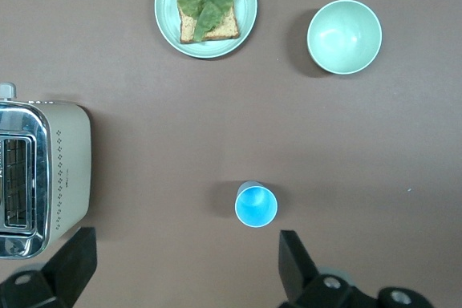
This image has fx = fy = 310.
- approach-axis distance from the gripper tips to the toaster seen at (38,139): 310 millimeters
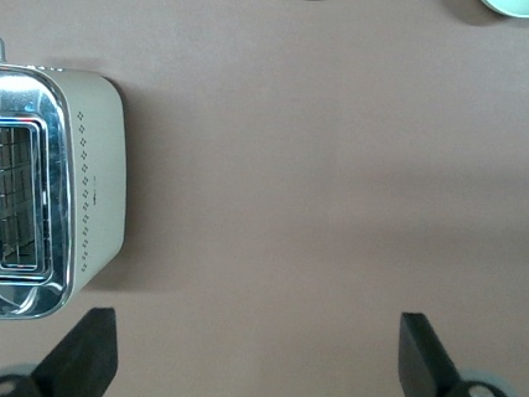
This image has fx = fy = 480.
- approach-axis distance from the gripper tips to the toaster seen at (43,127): 289 millimeters
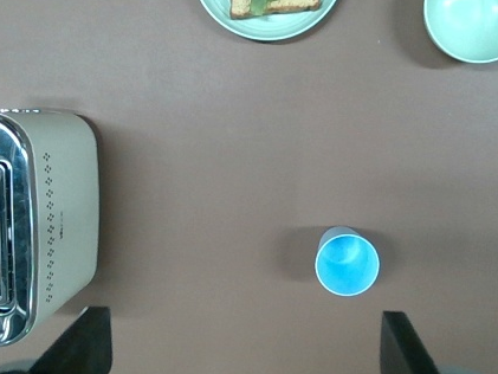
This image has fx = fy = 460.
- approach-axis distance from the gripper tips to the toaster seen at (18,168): 297 millimeters
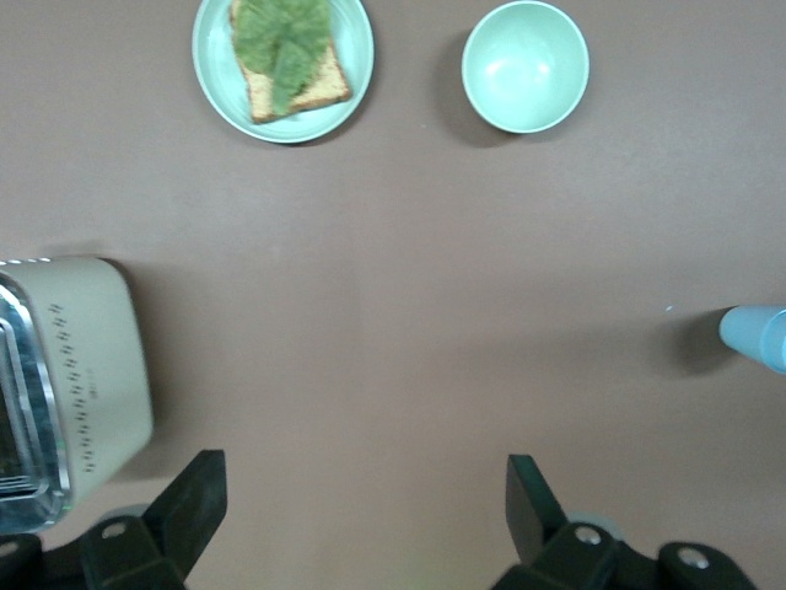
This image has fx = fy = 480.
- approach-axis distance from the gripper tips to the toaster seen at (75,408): 275 millimeters
